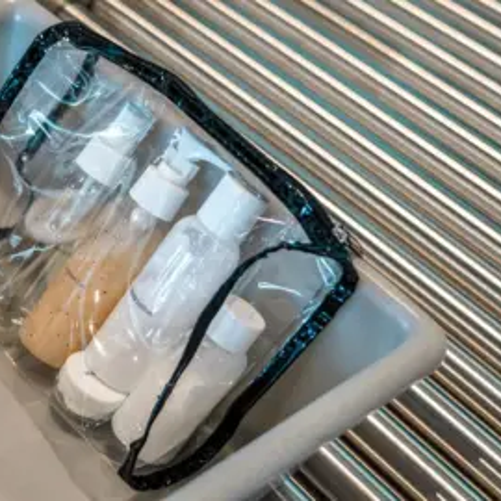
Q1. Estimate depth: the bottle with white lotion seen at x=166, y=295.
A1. About 68.7 centimeters from the camera.

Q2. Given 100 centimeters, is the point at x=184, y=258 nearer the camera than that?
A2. yes

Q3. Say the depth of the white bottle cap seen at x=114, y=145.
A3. It's about 71.9 centimeters away.

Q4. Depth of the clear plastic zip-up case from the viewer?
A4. Roughly 71.5 centimeters.

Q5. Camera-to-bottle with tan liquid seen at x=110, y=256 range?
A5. 71.6 centimeters, roughly.

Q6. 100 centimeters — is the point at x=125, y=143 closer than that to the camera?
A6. yes

